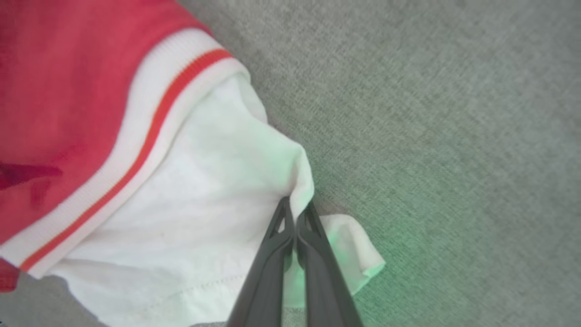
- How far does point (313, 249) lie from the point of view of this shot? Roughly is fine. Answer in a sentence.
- From the viewpoint of this photo, point (313, 249) is 7 centimetres away.
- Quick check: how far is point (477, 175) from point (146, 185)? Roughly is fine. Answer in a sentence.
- The 3D distance between point (477, 175) and point (146, 185) comes to 13 centimetres.
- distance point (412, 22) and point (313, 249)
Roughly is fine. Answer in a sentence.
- Going straight from point (412, 22) to point (313, 249) covers 9 centimetres.
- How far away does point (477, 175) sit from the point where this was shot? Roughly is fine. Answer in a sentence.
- The estimated depth of point (477, 175) from the camera is 9 centimetres.
